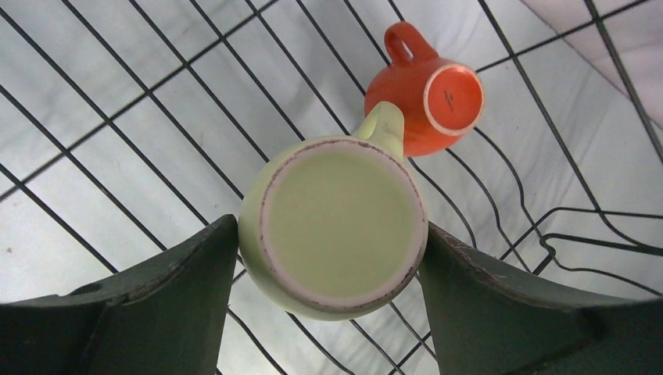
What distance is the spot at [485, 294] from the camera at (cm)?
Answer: Approximately 8.6 cm.
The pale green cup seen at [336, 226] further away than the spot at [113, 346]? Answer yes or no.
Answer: Yes.
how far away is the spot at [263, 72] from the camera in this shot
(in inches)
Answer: Approximately 9.0 in.
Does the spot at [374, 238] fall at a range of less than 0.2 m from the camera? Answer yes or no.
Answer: Yes.
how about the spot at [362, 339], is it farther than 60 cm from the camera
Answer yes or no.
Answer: No.
